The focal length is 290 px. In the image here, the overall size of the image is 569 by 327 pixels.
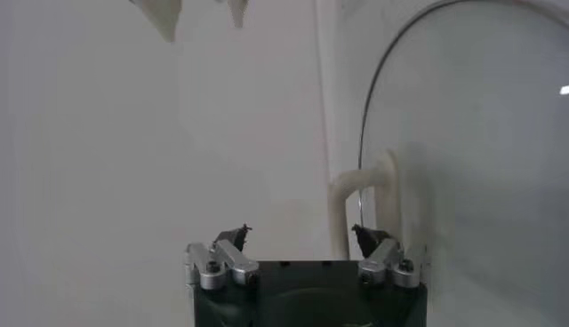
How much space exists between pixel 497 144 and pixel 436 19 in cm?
8.8

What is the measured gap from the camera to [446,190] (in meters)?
0.18

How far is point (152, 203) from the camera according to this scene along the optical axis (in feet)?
1.66

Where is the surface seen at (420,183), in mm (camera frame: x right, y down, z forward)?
(99, 14, 216)

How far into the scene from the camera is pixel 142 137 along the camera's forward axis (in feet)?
1.62

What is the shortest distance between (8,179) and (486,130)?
638mm

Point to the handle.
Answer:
(388, 203)

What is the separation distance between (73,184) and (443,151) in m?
0.55

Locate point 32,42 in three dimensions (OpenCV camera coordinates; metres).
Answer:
(-0.400, -0.193, 0.457)

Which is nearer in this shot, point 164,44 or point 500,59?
point 500,59

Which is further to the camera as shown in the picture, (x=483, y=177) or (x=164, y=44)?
(x=164, y=44)

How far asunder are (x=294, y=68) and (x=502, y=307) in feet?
1.50

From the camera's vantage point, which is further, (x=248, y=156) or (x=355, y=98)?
(x=248, y=156)

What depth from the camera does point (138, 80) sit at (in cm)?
48.6

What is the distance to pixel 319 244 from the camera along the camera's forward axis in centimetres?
55.6

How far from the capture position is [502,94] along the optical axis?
0.14 meters

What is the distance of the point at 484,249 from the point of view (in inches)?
6.05

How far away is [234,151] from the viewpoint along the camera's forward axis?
52.1cm
